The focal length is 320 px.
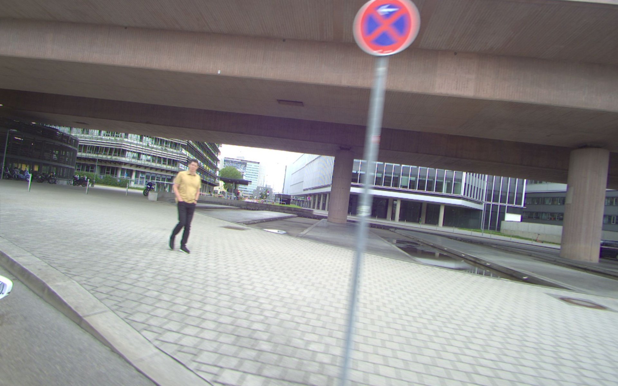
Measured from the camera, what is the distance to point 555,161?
30.5 m

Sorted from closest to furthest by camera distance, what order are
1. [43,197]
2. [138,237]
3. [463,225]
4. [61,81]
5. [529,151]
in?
1. [138,237]
2. [43,197]
3. [61,81]
4. [529,151]
5. [463,225]

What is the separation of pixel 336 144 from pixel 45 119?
1424 inches

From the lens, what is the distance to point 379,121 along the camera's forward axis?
2.27 m

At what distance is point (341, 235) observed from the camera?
53.0ft

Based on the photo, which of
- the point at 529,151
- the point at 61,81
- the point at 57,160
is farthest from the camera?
the point at 57,160

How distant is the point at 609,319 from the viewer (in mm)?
5706

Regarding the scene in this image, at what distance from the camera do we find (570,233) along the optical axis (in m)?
21.1

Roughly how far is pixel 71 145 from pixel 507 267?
51.8 metres

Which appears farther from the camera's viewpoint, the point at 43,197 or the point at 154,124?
the point at 154,124

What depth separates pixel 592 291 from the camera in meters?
8.41

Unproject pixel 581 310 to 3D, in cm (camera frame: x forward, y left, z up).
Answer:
(604, -515, -200)

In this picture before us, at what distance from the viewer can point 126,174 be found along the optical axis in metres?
69.1

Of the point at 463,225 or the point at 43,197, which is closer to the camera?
the point at 43,197

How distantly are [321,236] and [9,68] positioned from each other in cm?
2395

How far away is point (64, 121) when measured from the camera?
39.1 metres

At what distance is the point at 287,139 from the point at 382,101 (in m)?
31.5

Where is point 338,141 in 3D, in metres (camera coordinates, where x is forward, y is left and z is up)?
(32.27, -2.82, 5.88)

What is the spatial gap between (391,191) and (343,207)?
3265 centimetres

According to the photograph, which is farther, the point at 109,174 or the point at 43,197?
the point at 109,174

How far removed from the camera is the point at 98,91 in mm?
23933

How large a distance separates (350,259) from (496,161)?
28694mm

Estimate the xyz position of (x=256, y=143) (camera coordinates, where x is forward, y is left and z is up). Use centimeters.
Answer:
(3704, 628, 651)
